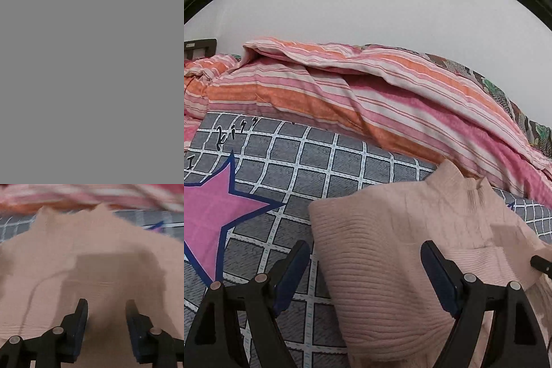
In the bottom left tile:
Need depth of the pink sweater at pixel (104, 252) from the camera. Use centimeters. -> 18.5 cm.
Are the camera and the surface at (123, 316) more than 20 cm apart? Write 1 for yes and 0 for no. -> 0
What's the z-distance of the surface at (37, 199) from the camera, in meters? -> 0.257 m.
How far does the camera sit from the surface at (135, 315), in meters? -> 0.097 m.
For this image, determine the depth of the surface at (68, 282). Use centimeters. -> 17.7 cm.
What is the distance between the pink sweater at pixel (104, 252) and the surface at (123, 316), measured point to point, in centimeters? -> 8.4 cm.
